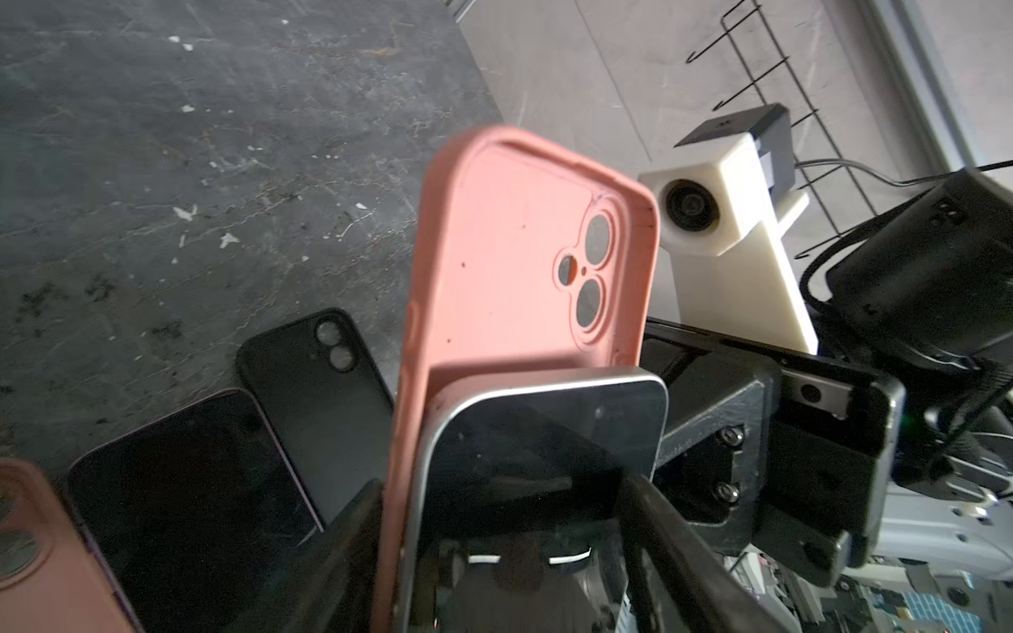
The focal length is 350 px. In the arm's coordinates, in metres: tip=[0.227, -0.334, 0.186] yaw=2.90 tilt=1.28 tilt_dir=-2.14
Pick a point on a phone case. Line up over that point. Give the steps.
Phone case: at (509, 262)
Going straight down, the gripper lands at: (269, 550)
Error right in the image ≈ -0.037 m (measured parallel to the ground, though from here the point appears right of the landing spot)
Error up in the image ≈ 0.034 m
Image right, in the arm's axes = (cos(yaw), sin(yaw)) = (cos(2.90), sin(2.90)) = (-0.971, 0.239)
Image up, in the arm's axes = (-sin(yaw), cos(yaw)) = (-0.239, -0.971)
Move = error right × image right + error up × image up = -0.037 × (-0.971, 0.239) + 0.034 × (-0.239, -0.971) = (0.028, -0.042) m
Goal = tip + move = (0.227, -0.334) + (0.028, -0.042) = (0.255, -0.376) m
Distance to move = √(0.028² + (-0.042)²) = 0.050 m
Lined up before moving (within 0.02 m)? 0.050 ≥ 0.02, so no
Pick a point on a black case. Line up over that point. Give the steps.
Black case: at (317, 373)
Going straight down, the gripper lands at: (269, 550)
Error right in the image ≈ -0.007 m (measured parallel to the ground, though from here the point appears right of the landing spot)
Error up in the image ≈ 0.093 m
Image right, in the arm's axes = (cos(yaw), sin(yaw)) = (cos(2.90), sin(2.90)) = (-0.971, 0.239)
Image up, in the arm's axes = (-sin(yaw), cos(yaw)) = (-0.239, -0.971)
Move = error right × image right + error up × image up = -0.007 × (-0.971, 0.239) + 0.093 × (-0.239, -0.971) = (-0.015, -0.092) m
Goal = tip + move = (0.227, -0.334) + (-0.015, -0.092) = (0.212, -0.426) m
Distance to move = √((-0.015)² + (-0.092)²) = 0.093 m
Lined up before moving (within 0.02 m)? 0.093 ≥ 0.02, so no
